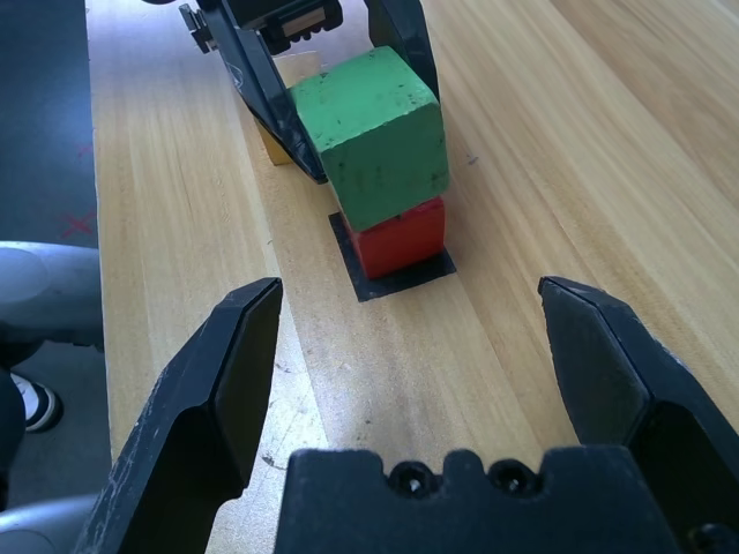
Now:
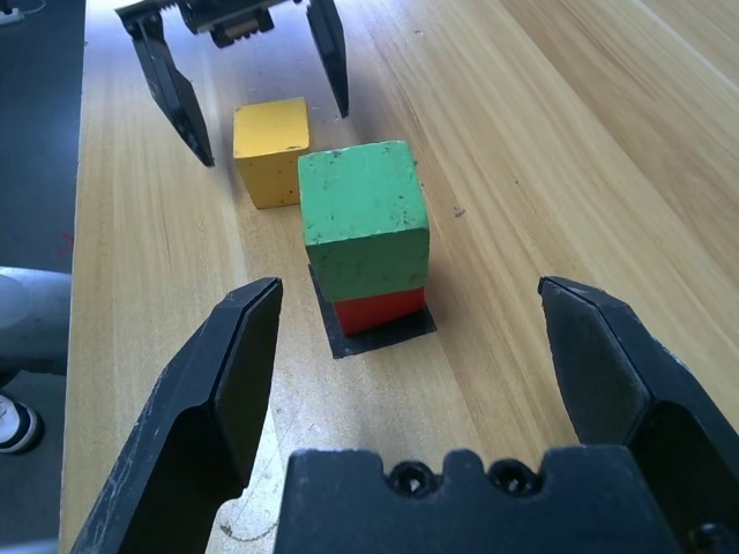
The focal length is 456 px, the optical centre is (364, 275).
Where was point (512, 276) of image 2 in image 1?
[526, 217]
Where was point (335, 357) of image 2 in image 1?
[360, 300]
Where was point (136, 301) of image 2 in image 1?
[163, 258]
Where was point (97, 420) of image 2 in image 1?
[136, 368]
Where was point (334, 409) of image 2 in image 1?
[362, 347]
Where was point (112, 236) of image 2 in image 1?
[134, 197]
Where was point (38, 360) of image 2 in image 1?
[61, 330]
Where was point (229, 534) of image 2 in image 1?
[271, 464]
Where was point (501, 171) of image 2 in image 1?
[512, 118]
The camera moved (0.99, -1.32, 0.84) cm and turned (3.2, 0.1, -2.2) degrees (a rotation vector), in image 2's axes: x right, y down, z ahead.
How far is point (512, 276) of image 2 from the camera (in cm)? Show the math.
Same point in image 1: (526, 217)
Lens distortion: small
Corrected for the turn = (526, 217) rotated by (-3.2, -0.1, 2.2) degrees = (526, 249)
Shift in y = 249 - 276 = -27 px
Pixels from centre = 249 - 275 = -26 px
Depth = (focal length · move down - pixels from centre · move ahead) / shift = (456 · (-1.32) - (-26) · 0.84) / (-27) = (-601.92 - (-21.84)) / (-27) = -580.08 / (-27) = 21.5 cm
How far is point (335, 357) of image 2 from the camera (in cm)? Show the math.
Same point in image 1: (360, 300)
Lens distortion: small
Corrected for the turn = (360, 300) rotated by (-3.2, -0.1, 2.2) degrees = (358, 325)
Shift in y = 325 - 357 = -32 px
Pixels from centre = 325 - 275 = 50 px
Depth = (focal length · move down - pixels from centre · move ahead) / shift = (456 · (-1.32) - 50 · 0.84) / (-32) = (-601.92 - 42) / (-32) = -643.92 / (-32) = 20.1 cm
